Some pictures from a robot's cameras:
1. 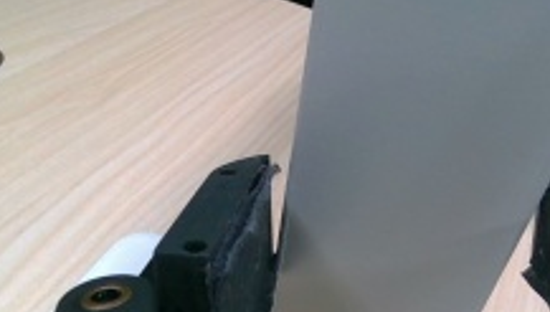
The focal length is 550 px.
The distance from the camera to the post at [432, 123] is 79 mm.
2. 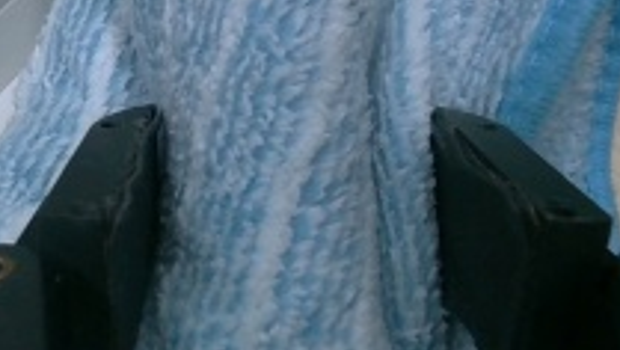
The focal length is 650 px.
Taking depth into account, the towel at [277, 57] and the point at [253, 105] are 7 mm apart.
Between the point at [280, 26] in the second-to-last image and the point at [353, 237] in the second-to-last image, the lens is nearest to the point at [353, 237] in the second-to-last image.
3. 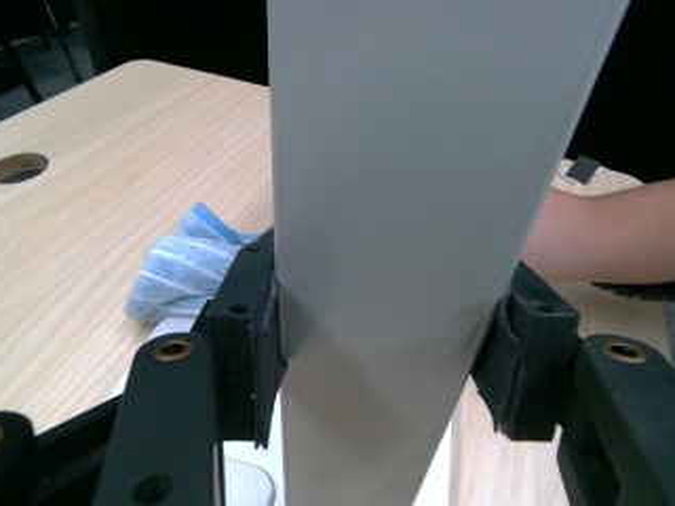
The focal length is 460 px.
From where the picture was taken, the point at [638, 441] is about 53 mm away.
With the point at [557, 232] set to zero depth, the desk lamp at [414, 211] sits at -174 mm.
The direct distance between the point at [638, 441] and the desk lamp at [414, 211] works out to 41 mm.
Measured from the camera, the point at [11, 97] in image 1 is 387 mm away.
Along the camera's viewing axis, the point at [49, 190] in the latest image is 374 mm out.
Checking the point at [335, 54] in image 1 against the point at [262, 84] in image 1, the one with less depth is the point at [335, 54] in image 1.
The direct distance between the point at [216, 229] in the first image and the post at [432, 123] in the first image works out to 35 mm.
